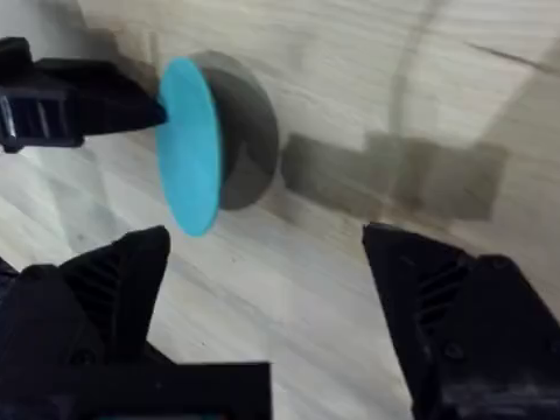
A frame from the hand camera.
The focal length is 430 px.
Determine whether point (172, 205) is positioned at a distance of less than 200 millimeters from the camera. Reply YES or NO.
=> NO
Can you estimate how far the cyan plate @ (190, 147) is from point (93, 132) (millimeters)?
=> 63 millimeters
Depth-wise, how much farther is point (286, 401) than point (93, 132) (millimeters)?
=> 104 millimeters
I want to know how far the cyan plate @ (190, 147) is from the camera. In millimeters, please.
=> 282 millimeters
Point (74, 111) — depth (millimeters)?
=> 257 millimeters
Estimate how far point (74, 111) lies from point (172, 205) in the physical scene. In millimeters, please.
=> 93 millimeters
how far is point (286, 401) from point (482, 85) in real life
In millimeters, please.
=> 300 millimeters
